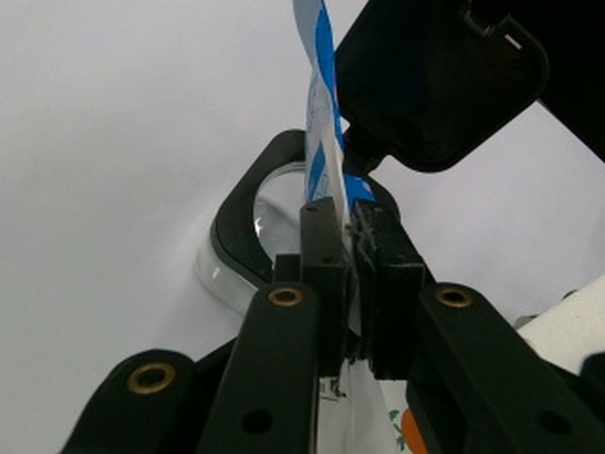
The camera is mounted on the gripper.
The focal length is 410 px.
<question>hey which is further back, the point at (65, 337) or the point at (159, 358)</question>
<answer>the point at (65, 337)</answer>
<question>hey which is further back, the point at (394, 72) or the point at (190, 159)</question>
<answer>the point at (190, 159)</answer>
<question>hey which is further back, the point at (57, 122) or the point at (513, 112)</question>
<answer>the point at (57, 122)</answer>
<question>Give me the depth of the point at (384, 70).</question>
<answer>about 6.7 in</answer>
